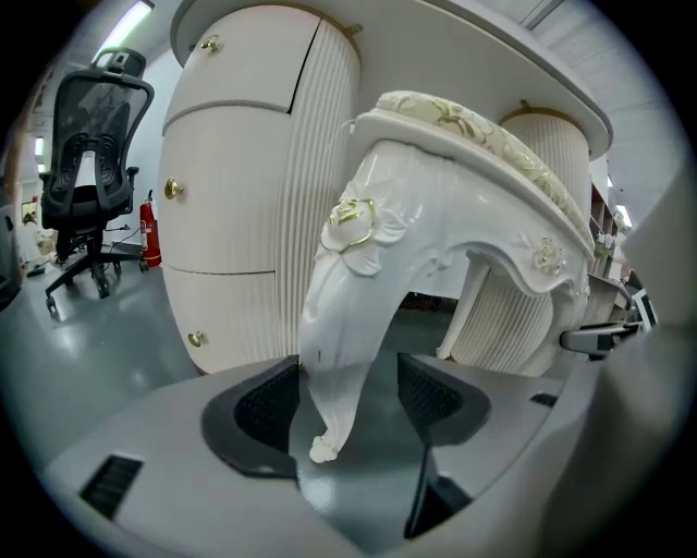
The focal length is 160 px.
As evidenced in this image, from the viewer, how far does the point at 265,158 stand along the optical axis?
0.533ft

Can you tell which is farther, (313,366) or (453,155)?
(313,366)

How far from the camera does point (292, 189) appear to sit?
0.656ft

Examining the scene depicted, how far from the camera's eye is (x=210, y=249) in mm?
173

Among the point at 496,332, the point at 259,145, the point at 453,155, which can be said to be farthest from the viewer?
the point at 496,332

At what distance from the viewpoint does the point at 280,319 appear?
25.3cm

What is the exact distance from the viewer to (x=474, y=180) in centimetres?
6.8

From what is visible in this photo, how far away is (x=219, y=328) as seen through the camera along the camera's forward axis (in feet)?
0.70

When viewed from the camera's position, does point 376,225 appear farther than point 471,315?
No

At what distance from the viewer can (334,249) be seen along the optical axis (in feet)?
0.22

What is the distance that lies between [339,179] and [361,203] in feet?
0.79

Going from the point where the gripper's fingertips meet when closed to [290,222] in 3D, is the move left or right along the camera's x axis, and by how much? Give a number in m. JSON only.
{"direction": "left", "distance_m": 0.090}

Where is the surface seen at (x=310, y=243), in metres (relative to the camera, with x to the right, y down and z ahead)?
(-0.058, -0.051, 0.243)

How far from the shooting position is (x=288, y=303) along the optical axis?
25.2cm

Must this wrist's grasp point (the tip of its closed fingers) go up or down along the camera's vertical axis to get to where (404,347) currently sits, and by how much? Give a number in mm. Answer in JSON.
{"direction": "down", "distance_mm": 173}

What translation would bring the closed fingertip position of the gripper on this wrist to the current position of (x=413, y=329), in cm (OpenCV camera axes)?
(22.2, 13.5, 44.4)

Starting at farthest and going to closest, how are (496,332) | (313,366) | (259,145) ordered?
1. (496,332)
2. (259,145)
3. (313,366)

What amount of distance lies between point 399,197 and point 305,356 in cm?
9.8

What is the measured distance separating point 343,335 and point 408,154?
3.50 inches

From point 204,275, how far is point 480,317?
59.8 centimetres

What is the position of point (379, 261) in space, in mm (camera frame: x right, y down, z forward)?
(13, -7, 68)

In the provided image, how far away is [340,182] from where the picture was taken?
0.27 meters

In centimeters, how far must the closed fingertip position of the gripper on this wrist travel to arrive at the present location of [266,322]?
19.3

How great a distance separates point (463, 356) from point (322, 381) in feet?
1.75

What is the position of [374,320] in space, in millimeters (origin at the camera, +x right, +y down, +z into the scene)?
(12, 20, 75)

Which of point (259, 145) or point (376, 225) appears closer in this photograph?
point (376, 225)

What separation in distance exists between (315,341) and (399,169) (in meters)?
0.09
